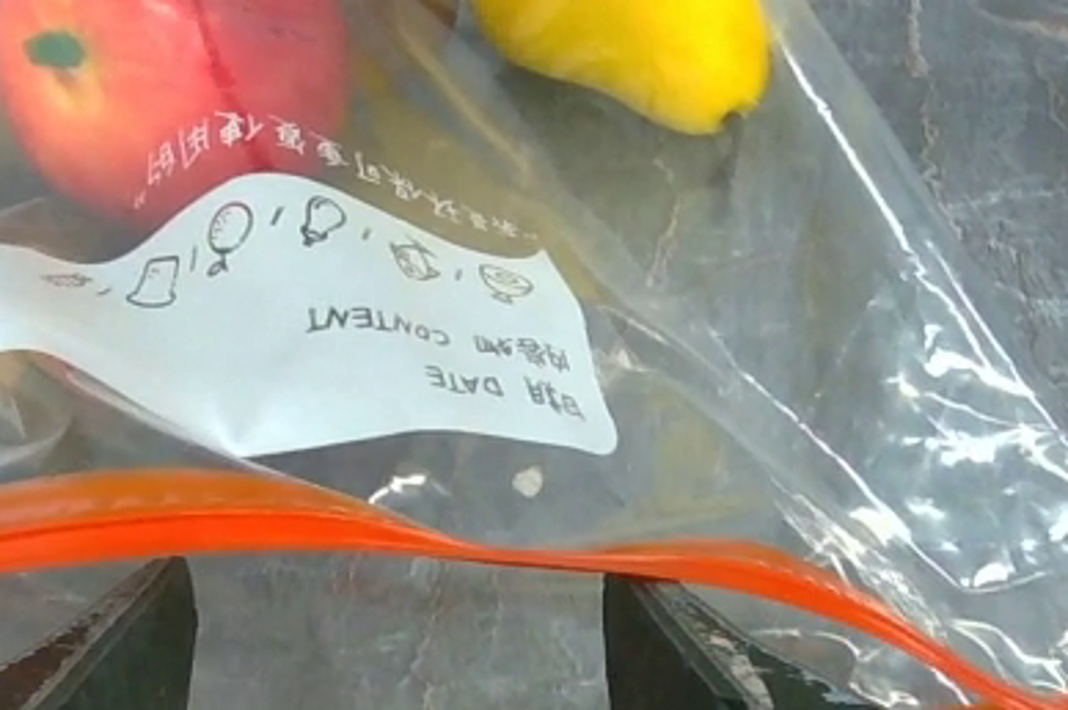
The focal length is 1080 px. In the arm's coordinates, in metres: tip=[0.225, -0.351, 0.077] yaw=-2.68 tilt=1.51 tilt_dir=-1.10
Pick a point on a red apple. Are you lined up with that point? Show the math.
Red apple: pixel (166, 53)
Where the gripper would land, going straight down: (396, 577)
Error right in the picture ≈ -0.046 m
Error up in the picture ≈ 0.119 m
Picture right, in the arm's axes = (cos(yaw), sin(yaw)) = (cos(-2.68), sin(-2.68)) = (-0.895, -0.445)
Picture up, in the arm's axes = (-sin(yaw), cos(yaw)) = (0.445, -0.895)
Move = error right × picture right + error up × picture up = -0.046 × (-0.895, -0.445) + 0.119 × (0.445, -0.895) = (0.094, -0.086) m
New position = tip + move = (0.225, -0.351) + (0.094, -0.086) = (0.319, -0.437) m
Length of the move = √(0.094² + (-0.086)²) = 0.127 m
Lined up (within 0.02 m)? 0.127 ≥ 0.02, so no
